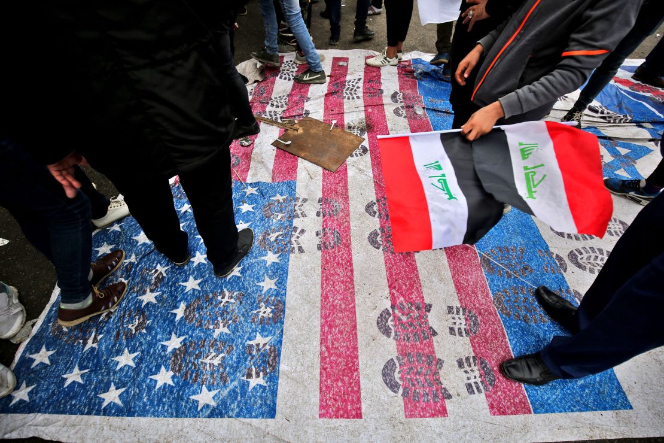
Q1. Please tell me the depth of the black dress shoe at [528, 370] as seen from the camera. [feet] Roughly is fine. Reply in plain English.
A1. The black dress shoe at [528, 370] sits 4 feet from the camera.

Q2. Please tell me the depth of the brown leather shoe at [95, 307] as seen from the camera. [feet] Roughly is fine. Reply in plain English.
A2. The brown leather shoe at [95, 307] sits 4 feet from the camera.

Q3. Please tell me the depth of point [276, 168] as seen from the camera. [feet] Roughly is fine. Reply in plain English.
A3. Point [276, 168] sits 6 feet from the camera.

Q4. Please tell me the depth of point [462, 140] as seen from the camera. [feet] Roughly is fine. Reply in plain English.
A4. Point [462, 140] sits 4 feet from the camera.

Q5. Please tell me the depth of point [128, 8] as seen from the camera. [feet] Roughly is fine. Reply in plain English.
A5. Point [128, 8] sits 2 feet from the camera.

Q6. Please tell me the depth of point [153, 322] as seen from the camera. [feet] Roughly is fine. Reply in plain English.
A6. Point [153, 322] sits 4 feet from the camera.

